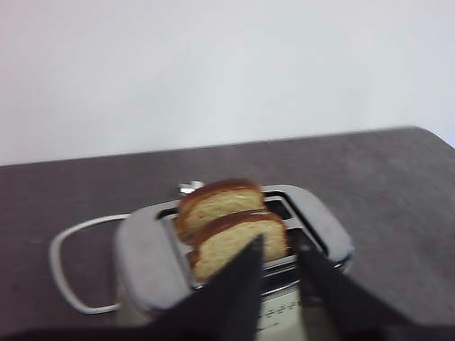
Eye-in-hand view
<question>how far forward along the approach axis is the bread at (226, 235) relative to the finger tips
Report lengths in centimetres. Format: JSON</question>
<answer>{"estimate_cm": 21}</answer>
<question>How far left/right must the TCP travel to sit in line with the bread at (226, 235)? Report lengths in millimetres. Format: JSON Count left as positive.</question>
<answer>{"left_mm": 49}</answer>
